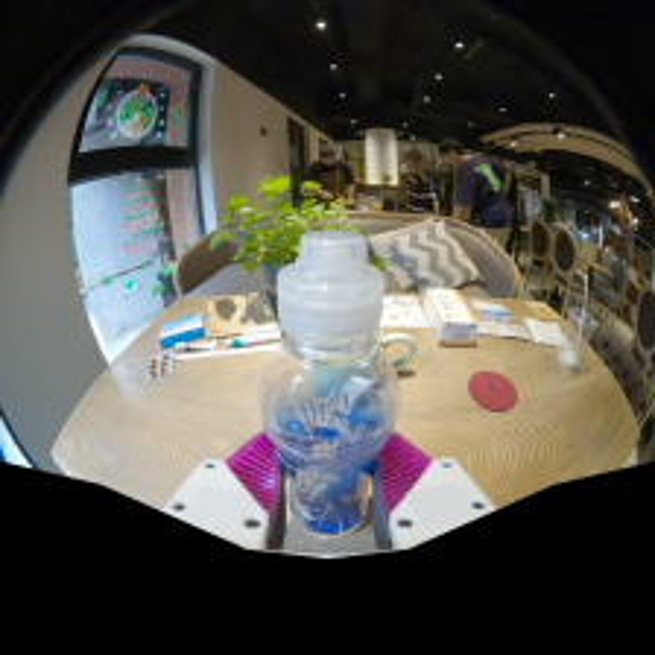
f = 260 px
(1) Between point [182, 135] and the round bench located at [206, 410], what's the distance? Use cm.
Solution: 185.3 cm
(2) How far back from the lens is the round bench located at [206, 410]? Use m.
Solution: 0.318 m
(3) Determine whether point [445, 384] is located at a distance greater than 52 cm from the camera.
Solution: No
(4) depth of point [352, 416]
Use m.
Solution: 0.085 m
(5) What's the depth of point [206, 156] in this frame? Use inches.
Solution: 54.7 in
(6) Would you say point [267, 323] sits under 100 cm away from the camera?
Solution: Yes
